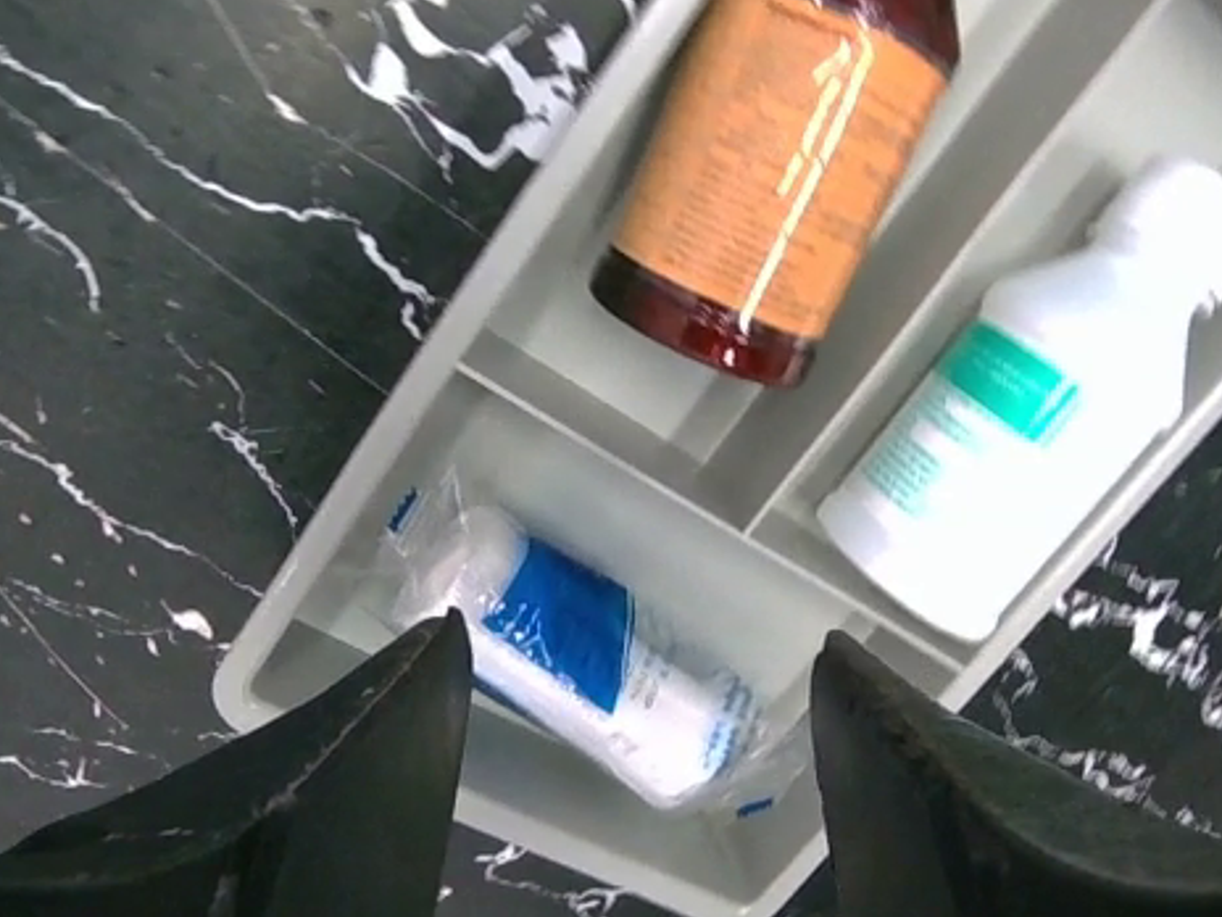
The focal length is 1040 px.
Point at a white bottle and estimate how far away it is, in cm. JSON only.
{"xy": [1044, 401], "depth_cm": 19.6}
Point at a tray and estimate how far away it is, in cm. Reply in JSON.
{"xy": [1202, 17], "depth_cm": 21.2}
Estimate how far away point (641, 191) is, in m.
0.179
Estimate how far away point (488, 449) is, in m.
0.225
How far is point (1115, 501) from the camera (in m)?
0.218
